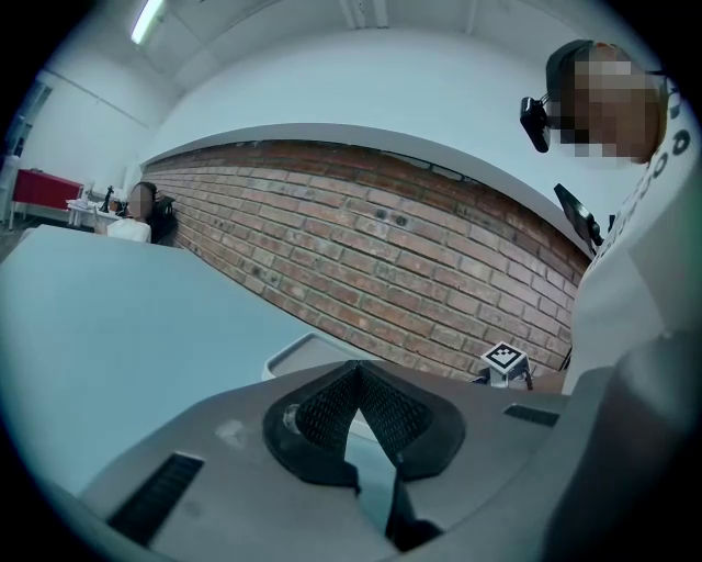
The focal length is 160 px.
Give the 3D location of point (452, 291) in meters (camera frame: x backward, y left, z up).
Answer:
(-0.486, -0.317, -0.033)

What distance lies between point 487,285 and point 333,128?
75.3 cm

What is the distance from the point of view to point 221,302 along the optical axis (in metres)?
0.42

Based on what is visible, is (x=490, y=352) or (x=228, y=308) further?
(x=228, y=308)

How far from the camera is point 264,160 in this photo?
25.35 inches

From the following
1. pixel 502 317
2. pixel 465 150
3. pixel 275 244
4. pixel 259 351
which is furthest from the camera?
pixel 275 244

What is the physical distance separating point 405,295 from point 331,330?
27.3 cm

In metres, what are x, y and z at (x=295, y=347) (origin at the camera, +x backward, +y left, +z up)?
(-0.349, 0.131, -0.151)

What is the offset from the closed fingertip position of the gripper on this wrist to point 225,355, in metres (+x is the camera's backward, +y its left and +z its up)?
(-0.142, 0.249, -0.086)

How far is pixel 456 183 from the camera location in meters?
0.49

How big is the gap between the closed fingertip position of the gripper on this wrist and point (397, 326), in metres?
0.44

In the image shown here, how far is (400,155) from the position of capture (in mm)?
523

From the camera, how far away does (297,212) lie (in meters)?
0.60

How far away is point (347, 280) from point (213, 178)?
3.404 feet

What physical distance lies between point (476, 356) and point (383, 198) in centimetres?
63.3

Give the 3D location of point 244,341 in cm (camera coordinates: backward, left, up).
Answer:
(-32.0, 24.5, -13.6)

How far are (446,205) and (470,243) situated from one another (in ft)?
0.49

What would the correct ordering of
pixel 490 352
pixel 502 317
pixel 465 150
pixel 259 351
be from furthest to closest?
1. pixel 502 317
2. pixel 465 150
3. pixel 259 351
4. pixel 490 352

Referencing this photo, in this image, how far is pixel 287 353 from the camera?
1.038 ft

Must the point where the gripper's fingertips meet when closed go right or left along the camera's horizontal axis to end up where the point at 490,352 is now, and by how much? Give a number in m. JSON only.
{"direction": "right", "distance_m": 0.265}

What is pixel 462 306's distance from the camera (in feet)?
1.57

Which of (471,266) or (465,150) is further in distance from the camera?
(471,266)

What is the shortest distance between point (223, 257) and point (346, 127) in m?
0.75

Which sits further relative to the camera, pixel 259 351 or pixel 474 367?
pixel 474 367

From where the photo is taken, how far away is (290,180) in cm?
61.0

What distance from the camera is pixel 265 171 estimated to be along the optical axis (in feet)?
2.10

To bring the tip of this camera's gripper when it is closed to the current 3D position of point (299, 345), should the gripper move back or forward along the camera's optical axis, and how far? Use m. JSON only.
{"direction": "forward", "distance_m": 0.262}
